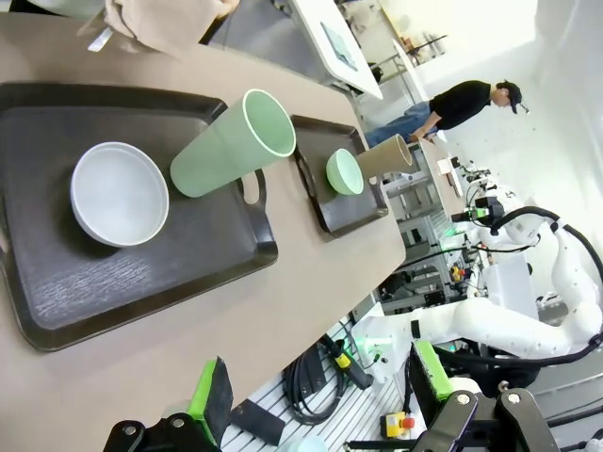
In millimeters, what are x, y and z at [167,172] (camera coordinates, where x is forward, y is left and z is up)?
(458, 182, 86)

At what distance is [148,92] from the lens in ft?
1.460

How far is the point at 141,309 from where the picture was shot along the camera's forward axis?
14.18 inches

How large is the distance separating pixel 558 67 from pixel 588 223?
2057 mm

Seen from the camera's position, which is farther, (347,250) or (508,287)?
(508,287)

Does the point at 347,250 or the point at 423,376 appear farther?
the point at 347,250

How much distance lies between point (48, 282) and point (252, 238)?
364 mm

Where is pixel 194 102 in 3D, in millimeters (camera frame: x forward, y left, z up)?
(532, 170, 221)

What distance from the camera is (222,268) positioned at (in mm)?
503

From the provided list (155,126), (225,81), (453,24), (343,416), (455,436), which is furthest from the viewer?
(453,24)

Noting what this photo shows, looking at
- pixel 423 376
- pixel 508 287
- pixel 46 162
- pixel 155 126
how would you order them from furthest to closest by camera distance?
1. pixel 508 287
2. pixel 155 126
3. pixel 46 162
4. pixel 423 376

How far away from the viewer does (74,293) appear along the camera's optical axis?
11.72 inches

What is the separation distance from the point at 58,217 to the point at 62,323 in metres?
0.112

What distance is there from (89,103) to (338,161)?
60.0cm

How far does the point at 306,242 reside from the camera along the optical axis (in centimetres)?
76.3

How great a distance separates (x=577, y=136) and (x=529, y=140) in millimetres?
725

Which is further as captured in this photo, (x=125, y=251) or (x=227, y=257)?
(x=227, y=257)

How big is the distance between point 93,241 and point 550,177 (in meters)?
4.716

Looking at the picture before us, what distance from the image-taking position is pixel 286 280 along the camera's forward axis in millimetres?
658

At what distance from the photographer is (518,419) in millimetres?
67

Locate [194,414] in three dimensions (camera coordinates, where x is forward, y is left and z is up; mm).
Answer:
(96, 32, -58)

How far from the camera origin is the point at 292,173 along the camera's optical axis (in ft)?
2.618

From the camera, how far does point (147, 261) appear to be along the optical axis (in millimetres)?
391
